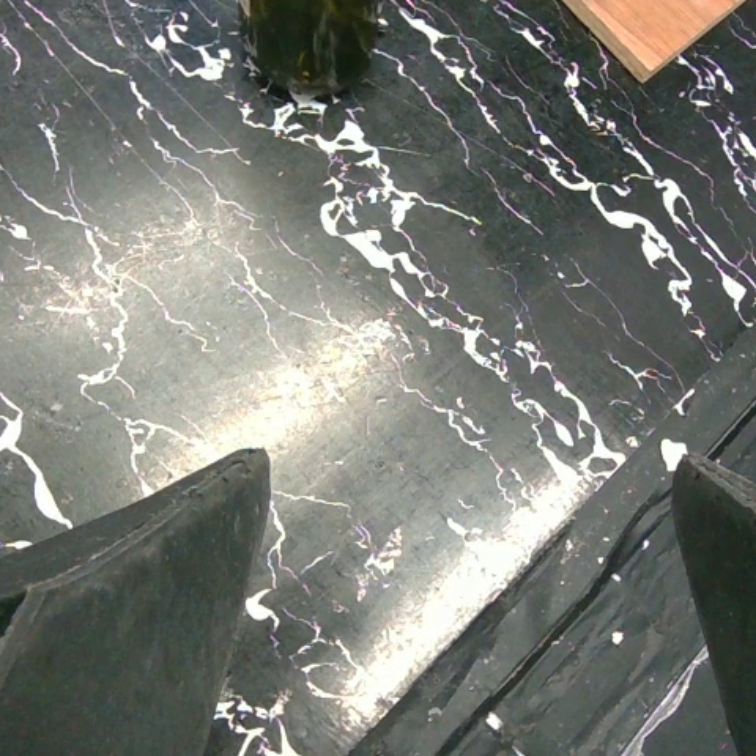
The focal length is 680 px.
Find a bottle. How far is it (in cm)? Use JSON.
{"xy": [307, 38], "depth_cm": 35.7}
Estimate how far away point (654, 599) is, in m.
0.369
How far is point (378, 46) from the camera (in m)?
0.412
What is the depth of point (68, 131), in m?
0.340
